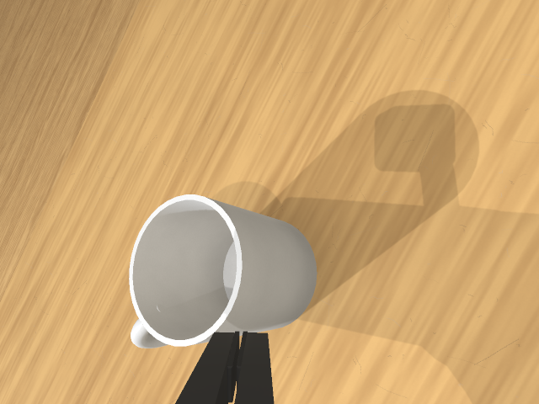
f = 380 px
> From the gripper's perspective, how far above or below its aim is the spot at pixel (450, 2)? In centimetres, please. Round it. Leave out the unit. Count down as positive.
-16
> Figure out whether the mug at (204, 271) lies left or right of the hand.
left
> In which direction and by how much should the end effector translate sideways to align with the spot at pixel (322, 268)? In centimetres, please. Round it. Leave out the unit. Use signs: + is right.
4
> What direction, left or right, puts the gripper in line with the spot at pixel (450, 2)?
right
